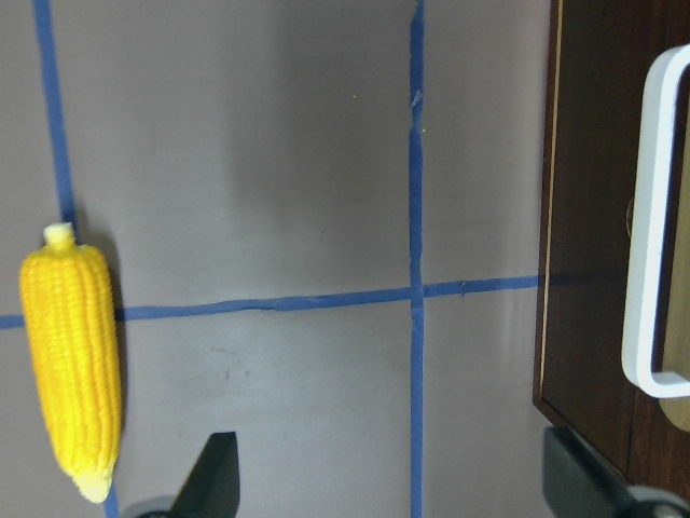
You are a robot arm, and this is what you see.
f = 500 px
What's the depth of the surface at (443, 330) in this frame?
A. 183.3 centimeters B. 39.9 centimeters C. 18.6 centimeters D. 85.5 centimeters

B

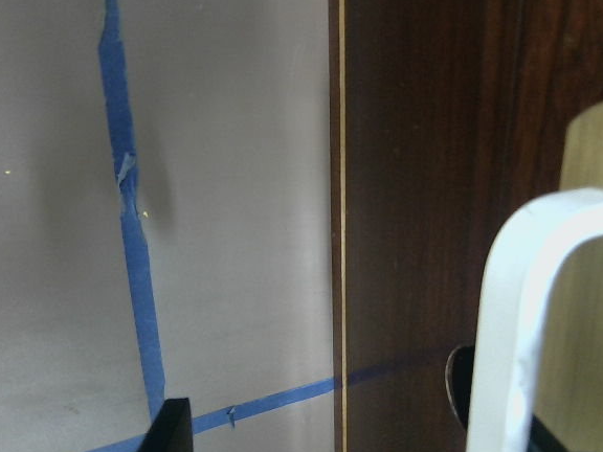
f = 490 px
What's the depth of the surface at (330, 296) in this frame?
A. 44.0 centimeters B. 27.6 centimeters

B

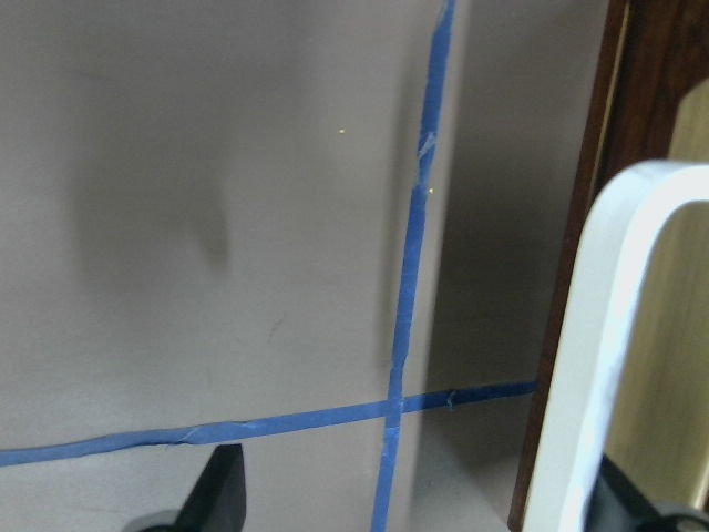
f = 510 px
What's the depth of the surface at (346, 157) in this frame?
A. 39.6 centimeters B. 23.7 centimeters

B

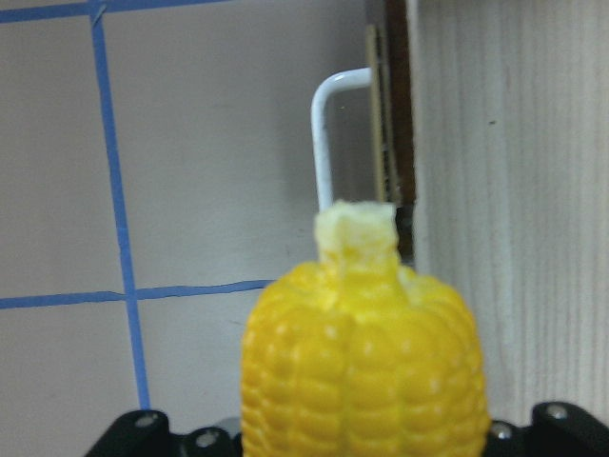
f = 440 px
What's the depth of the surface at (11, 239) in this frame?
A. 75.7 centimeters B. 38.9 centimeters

B

